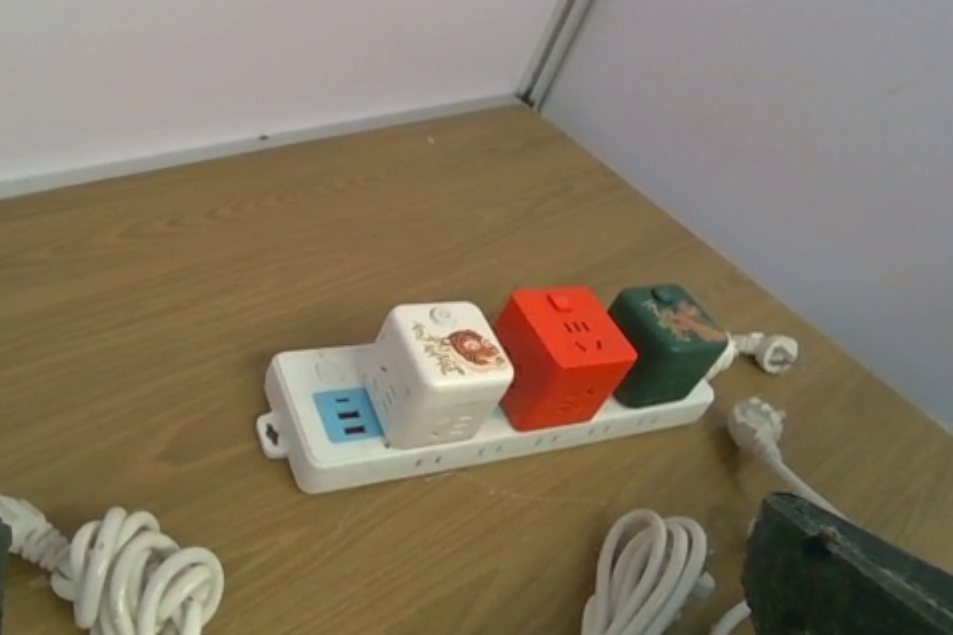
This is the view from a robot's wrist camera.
(1) Sweeping right in the camera image, does the gripper travel away from or toward the red cube @ x=572, y=356?
Options: away from | toward
Solution: toward
(2) Nudging the red cube @ x=572, y=356 sideways with fingers on its right side in the camera's view: away from the gripper or toward the gripper?
Options: away from the gripper | toward the gripper
Solution: toward the gripper
